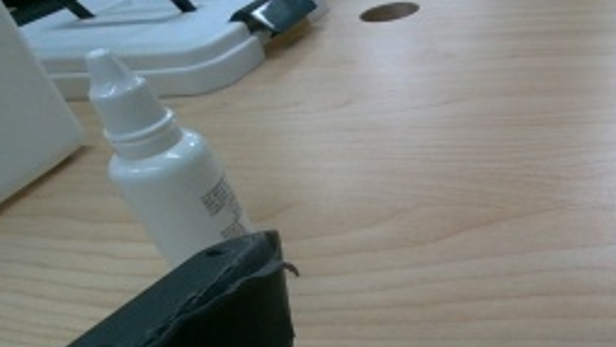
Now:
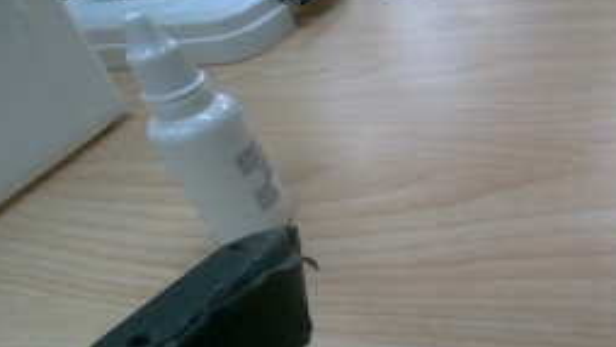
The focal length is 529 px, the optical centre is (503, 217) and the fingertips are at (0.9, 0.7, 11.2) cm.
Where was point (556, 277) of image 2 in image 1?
[533, 318]
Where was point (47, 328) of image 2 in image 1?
out of view
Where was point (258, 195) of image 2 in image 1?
[226, 234]
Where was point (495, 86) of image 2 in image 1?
[468, 121]
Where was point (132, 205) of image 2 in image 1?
[88, 242]
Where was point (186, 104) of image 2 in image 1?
[151, 143]
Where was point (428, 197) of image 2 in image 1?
[401, 235]
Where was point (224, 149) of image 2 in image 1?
[191, 188]
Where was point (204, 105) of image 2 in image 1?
[171, 144]
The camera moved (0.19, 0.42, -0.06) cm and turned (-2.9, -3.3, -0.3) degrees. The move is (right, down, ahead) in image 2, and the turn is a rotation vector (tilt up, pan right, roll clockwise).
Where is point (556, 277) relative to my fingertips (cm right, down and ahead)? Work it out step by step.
Match in image 1: (533, 318)
Lens distortion: small
With the camera's turn undone = (533, 318) rotated by (2.9, 3.3, 0.3) degrees = (563, 291)
Shift in y = 291 − 277 = 14 px
Pixels from centre = 291 − 217 = 74 px
Depth = (focal length × move down − pixels from centre × move ahead) ÷ shift = (529 × 0.42 − 74 × (-0.06)) ÷ 14 = (222.18 − (-4.44)) ÷ 14 = 226.62 ÷ 14 = 16.2 cm
Right of the camera = (x − centre x) × depth ÷ focal length = (556 − 503) × 16.2 ÷ 529 = 1.6 cm
Down from the camera = (y − centre y) × depth ÷ focal length = (277 − 217) × 16.2 ÷ 529 = 1.8 cm
From the fingertips = (right, down, depth) − fingertips = (1.6, 1.8, 16.2) − (0.9, 0.7, 11.2) = (0.7, 1.1, 5.0) cm
If I closed now, would that point be between the fingertips? no
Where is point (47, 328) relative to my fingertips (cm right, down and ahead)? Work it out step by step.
Match in image 1: out of view, so can't triangulate
Depth ≈ 18.0 cm
Right of the camera ≈ -15.7 cm
Down from the camera ≈ 3.8 cm
From the fingertips = (right, down, depth) − fingertips = (-15.7, 3.8, 18.0) − (0.9, 0.7, 11.2) = (-16.6, 3.1, 6.8) cm
If I closed now, would that point be between the fingertips? no
